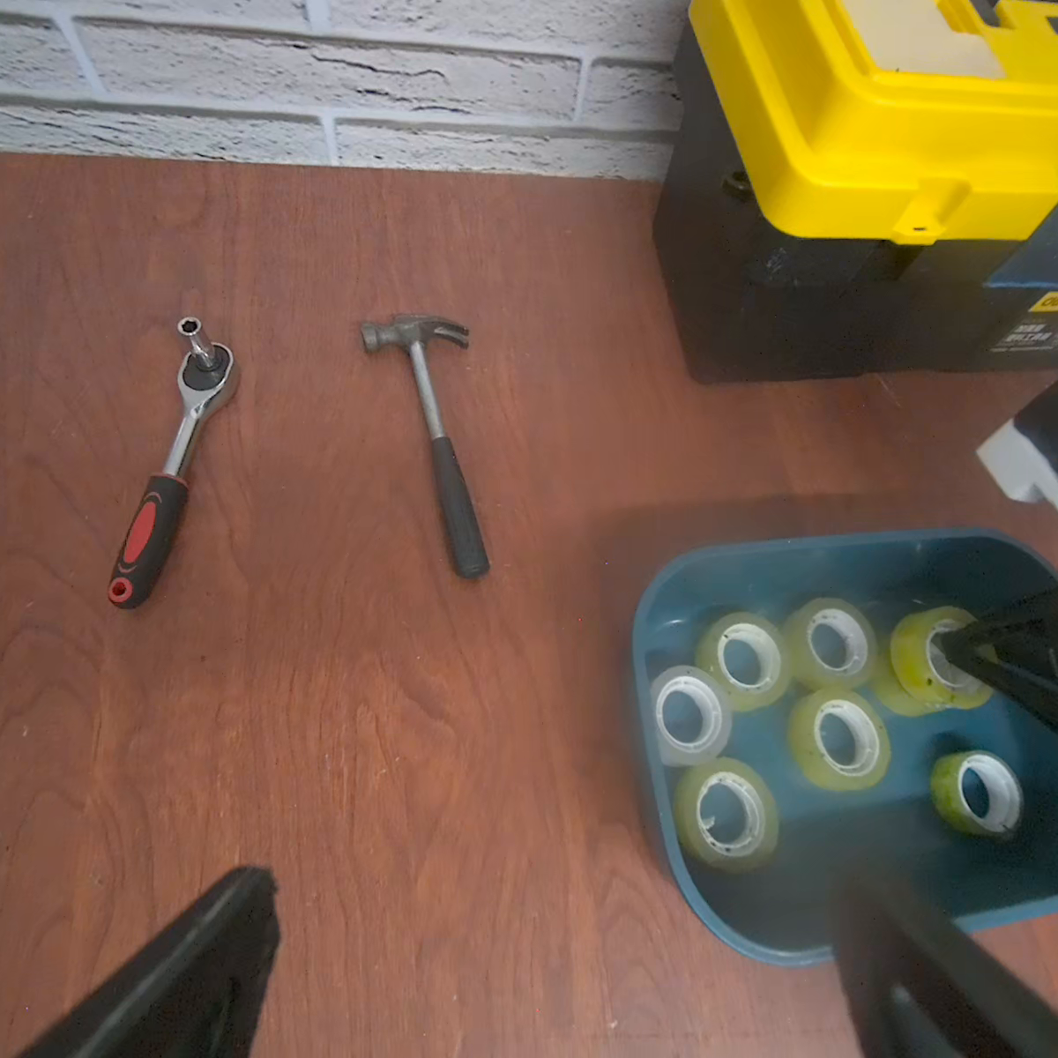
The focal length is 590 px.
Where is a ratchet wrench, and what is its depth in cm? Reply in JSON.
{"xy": [210, 365], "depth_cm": 34.6}
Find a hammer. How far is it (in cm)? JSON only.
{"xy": [409, 332], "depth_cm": 37.6}
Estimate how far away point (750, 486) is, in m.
0.387
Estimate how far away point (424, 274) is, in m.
0.414
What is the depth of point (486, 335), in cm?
40.2
